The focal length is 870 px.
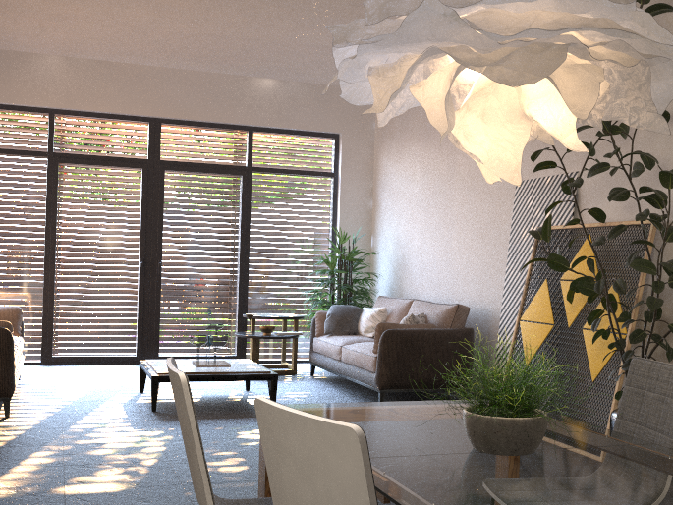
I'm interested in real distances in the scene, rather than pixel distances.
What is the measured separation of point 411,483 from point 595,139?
5.00 metres

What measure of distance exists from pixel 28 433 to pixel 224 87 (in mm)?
5564

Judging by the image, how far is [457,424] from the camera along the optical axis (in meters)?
2.79

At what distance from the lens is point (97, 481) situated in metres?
4.80

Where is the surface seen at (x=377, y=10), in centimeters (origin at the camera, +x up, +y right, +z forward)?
(57, 10, 206)

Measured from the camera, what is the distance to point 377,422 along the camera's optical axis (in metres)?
2.79

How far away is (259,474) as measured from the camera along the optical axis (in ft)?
10.1

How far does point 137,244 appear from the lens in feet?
34.2

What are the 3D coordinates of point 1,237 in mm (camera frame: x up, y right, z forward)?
(168, -3747, 9966)

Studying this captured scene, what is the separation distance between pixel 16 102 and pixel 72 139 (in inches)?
27.8

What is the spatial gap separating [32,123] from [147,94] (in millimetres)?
1315

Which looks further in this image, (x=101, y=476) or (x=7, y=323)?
(x=7, y=323)

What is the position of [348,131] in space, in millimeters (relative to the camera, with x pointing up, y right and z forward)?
(1533, 153, 11034)

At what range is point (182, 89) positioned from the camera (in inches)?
410

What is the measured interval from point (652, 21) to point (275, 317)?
8067 millimetres

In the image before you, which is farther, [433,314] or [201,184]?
[201,184]

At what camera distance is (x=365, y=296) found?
11088mm

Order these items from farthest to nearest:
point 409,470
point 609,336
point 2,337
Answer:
point 2,337 → point 609,336 → point 409,470

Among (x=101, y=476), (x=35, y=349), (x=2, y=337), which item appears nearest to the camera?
(x=101, y=476)

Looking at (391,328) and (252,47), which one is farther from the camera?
(252,47)

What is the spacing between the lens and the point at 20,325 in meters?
8.60

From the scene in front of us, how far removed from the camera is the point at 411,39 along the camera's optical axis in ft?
6.89

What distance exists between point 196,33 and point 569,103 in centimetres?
688
